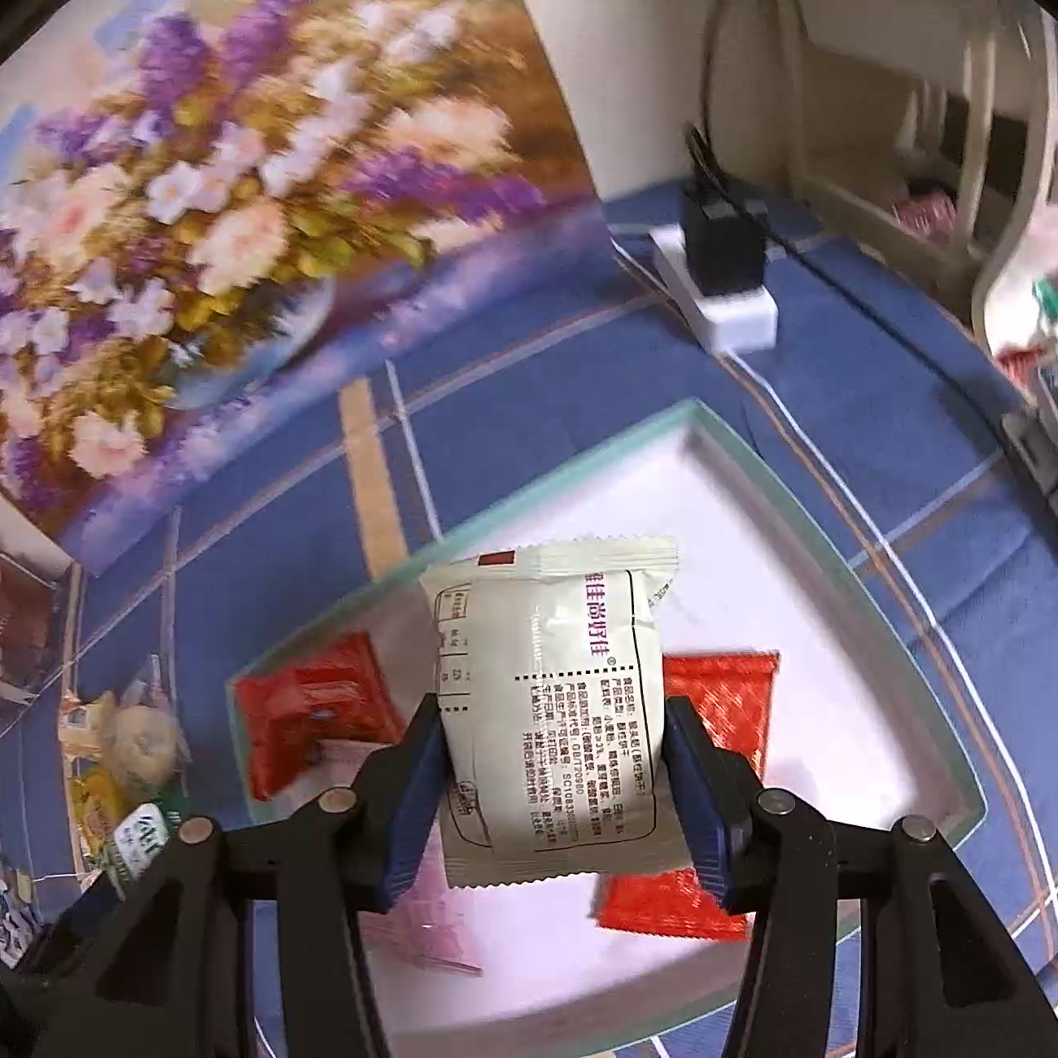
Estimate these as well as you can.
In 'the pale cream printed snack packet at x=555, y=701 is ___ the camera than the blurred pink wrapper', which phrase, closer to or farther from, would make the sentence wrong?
farther from
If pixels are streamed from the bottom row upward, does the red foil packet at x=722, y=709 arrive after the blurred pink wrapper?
yes
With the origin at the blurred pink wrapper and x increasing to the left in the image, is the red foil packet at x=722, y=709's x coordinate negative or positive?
negative
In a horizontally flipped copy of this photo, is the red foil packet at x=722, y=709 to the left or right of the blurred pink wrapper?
left
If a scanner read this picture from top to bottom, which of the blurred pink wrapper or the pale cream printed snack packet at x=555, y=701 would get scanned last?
the blurred pink wrapper
